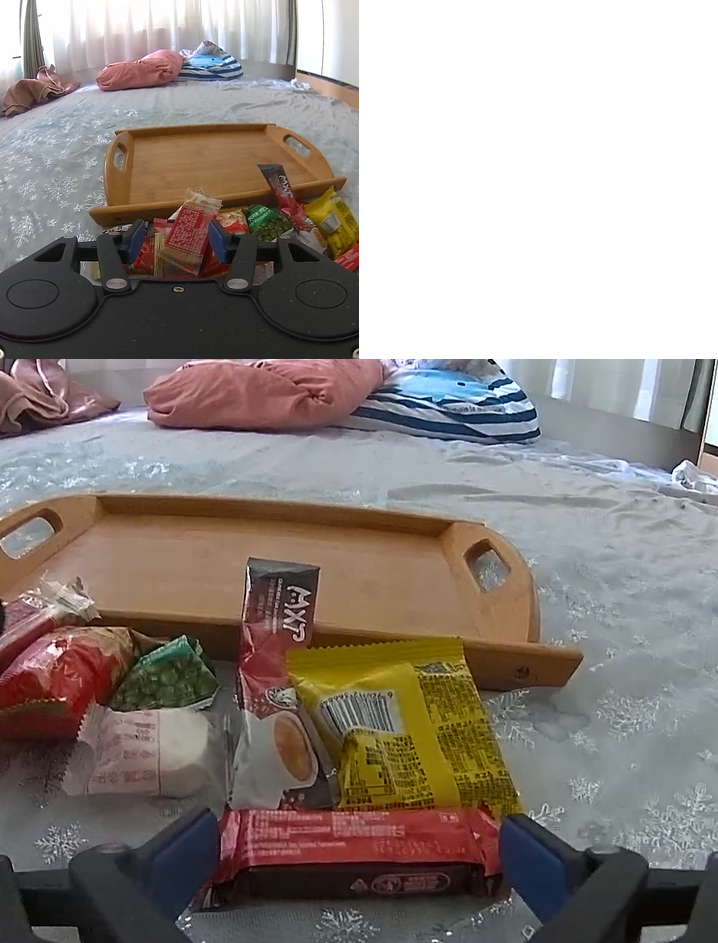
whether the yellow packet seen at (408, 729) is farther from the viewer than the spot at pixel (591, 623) No.
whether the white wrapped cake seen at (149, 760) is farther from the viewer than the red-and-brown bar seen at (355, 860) Yes.
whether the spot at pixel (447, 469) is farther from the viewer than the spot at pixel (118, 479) Yes.
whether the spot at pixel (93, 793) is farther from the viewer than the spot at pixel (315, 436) No.
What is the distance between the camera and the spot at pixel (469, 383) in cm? Maybe 132.4 cm.
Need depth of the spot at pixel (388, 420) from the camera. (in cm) Its depth is about 129.1 cm.
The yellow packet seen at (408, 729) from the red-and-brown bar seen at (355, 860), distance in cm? Estimated: 6.1 cm.
